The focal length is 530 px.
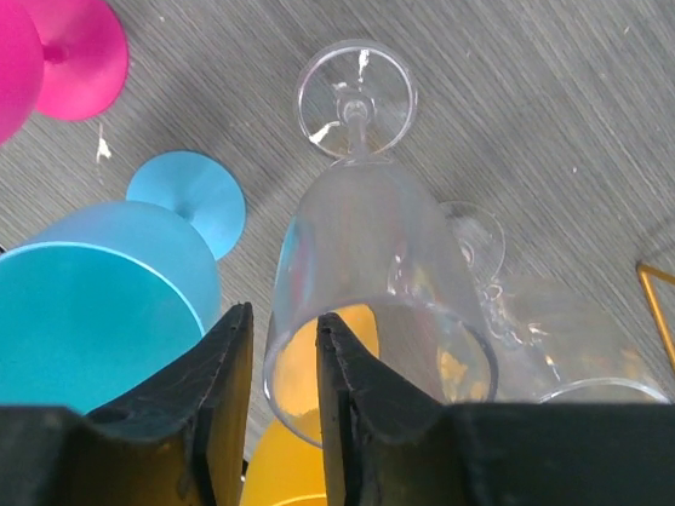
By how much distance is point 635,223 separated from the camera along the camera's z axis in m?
0.341

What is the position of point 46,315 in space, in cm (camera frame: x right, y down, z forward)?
(-11.8, 2.5, 20.3)

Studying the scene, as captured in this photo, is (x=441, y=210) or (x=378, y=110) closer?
(x=378, y=110)

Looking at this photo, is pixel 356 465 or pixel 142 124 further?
pixel 142 124

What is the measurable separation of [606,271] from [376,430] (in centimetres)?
33.8

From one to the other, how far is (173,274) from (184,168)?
159 mm

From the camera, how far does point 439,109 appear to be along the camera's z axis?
307 mm

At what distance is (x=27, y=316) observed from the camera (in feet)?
0.628

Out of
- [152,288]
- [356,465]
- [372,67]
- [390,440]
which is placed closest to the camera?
[390,440]

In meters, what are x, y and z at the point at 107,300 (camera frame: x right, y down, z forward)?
(-0.109, 0.023, 0.239)

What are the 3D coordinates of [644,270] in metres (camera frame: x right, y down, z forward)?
(0.194, 0.011, 0.349)

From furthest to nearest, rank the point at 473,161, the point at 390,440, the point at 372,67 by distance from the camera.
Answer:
the point at 473,161
the point at 372,67
the point at 390,440

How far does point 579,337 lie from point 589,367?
23 millimetres

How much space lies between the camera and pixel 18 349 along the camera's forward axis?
0.186 m

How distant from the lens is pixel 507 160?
0.321m

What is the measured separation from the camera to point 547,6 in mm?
291

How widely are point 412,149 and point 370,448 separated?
271mm

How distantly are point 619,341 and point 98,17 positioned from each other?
29.2 cm

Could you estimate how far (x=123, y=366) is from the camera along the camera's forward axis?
218 millimetres

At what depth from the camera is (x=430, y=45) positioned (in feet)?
0.963

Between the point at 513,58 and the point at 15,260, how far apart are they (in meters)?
0.268

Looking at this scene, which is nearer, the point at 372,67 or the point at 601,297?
the point at 372,67

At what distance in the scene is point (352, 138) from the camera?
31.0 cm
